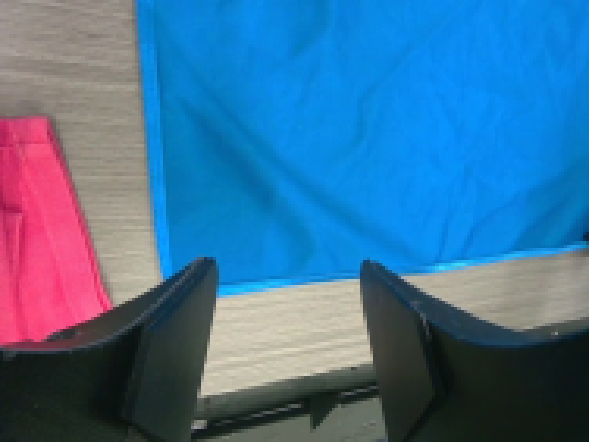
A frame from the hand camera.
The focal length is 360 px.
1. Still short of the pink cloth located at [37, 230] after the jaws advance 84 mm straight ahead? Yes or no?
no
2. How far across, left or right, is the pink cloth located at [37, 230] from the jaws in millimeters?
The TCP must translate sideways to align with the pink cloth located at [37, 230], by 142 mm to the left.
